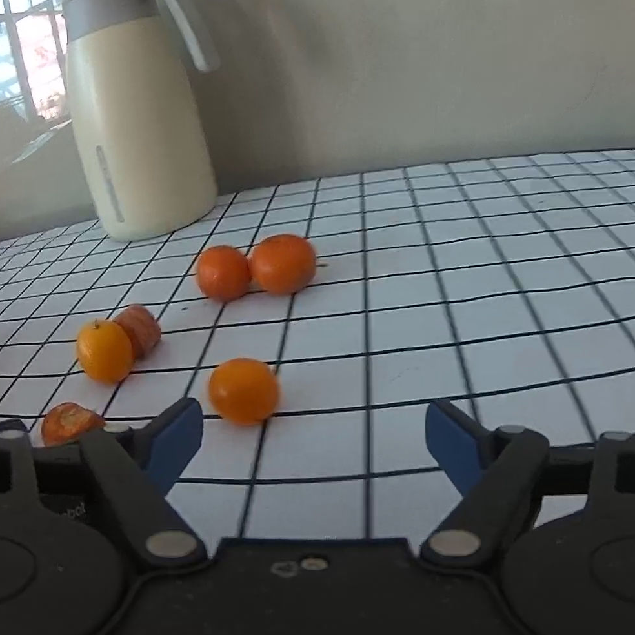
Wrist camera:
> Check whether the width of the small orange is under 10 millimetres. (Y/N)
N
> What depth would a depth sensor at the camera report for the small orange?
209 millimetres
